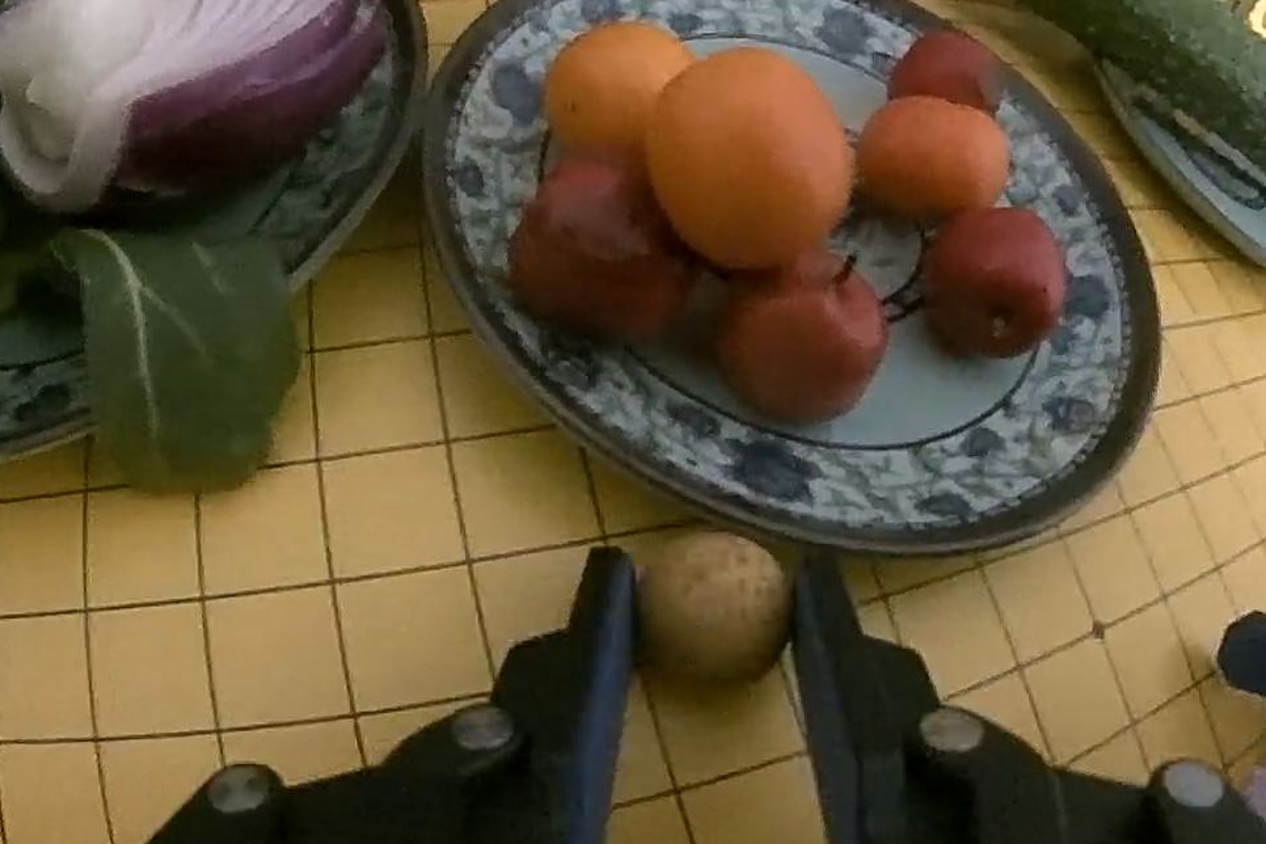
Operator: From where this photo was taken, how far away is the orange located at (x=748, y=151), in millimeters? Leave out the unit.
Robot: 112
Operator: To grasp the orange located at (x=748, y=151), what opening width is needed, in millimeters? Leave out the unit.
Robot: 31
